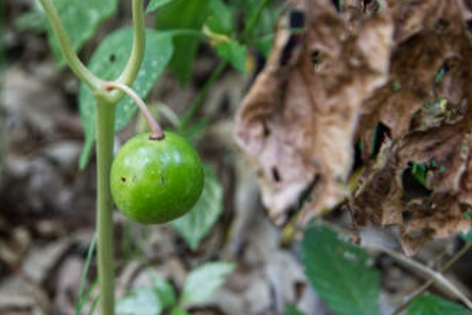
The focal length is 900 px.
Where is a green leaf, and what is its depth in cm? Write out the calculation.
Location: (113, 68)
Opposite edges: (78, 165), (153, 31)
Size in pixels = sqrt((153 - 78)^2 + (165 - 31)^2) = 154 px
Actual size ≈ 8.6 cm
Depth = focal length * actual size / size in pixels = 900 * 8.6 / 154 = 50.3 cm
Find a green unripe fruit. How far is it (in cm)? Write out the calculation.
Location: (156, 178)
Opposite edges: (114, 200), (198, 156)
Size in pixels = sqrt((198 - 114)^2 + (200 - 156)^2) = 95 px
Actual size ≈ 4.2 cm
Depth = focal length * actual size / size in pixels = 900 * 4.2 / 95 = 39.8 cm
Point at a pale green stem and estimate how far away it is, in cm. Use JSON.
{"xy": [103, 257], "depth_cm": 46.7}
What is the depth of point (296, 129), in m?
0.352
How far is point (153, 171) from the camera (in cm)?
39.2
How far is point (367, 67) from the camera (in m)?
0.341
